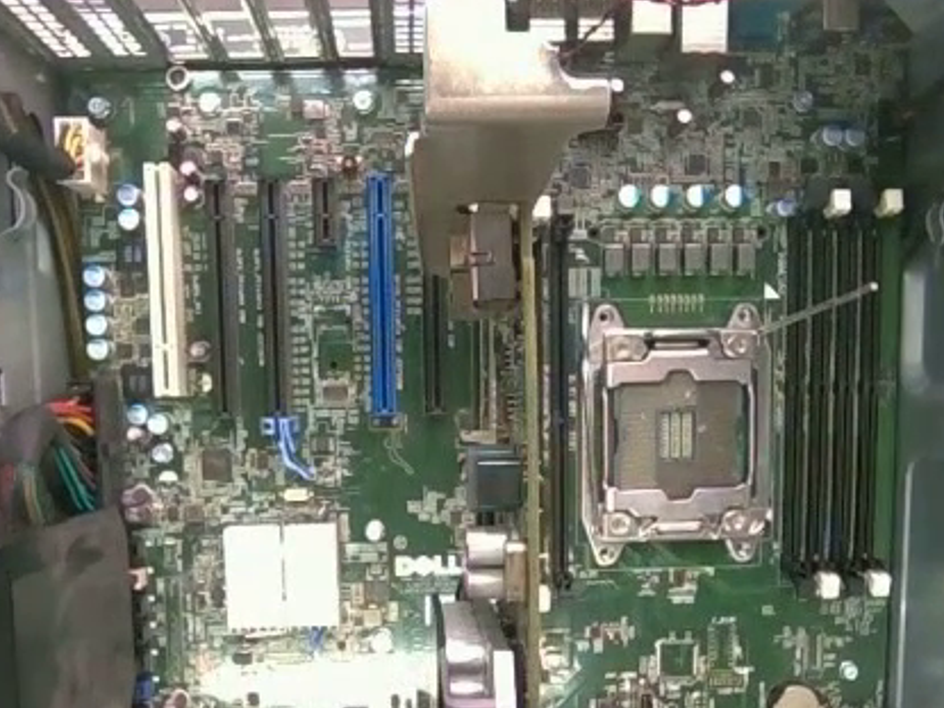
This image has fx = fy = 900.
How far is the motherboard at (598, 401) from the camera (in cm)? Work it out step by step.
Physical span ≈ 30.1 cm
Edge pixels: (129, 430), (892, 384)
Apparent span = √((892 − 129)² + (430 − 384)²) = 764 px
Distance = focal length × physical span / apparent span = 900 × 30.1 / 764 = 35.5 cm
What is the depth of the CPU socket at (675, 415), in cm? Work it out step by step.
Physical span ≈ 8.3 cm
Edge pixels: (675, 328), (675, 540)
Apparent span = 540 − 328 = 212 px
Distance = focal length × physical span / apparent span = 900 × 8.3 / 212 = 35.2 cm
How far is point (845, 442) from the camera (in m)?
0.356
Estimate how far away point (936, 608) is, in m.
0.340
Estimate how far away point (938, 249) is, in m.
0.335
